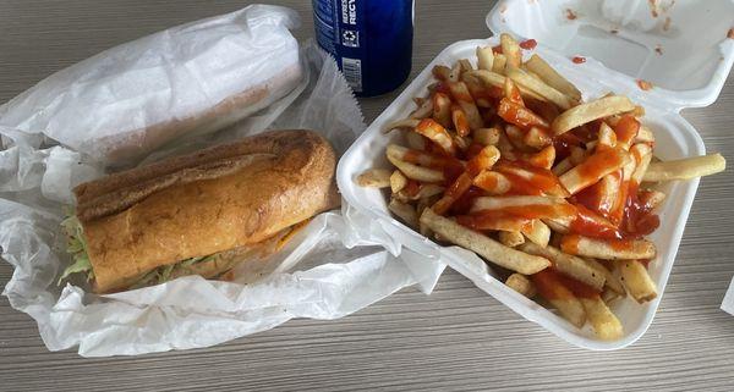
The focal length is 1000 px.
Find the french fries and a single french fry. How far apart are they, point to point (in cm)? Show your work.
French fries: pixel (535, 181), depth ≈ 57.8 cm
Single french fry: pixel (483, 244), depth ≈ 57.1 cm
Gap across the image ≈ 4.8 cm
Depth gap = 57.8 - 57.1 = 0.7 cm
Distance = √(gap across the image² + depth gap²) = √(4.8² + 0.7²) = 4.9 cm
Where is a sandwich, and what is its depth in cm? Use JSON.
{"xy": [200, 209], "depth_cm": 61.3}
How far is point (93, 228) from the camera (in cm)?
60.6
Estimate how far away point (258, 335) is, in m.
0.601
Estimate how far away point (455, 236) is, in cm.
57.6
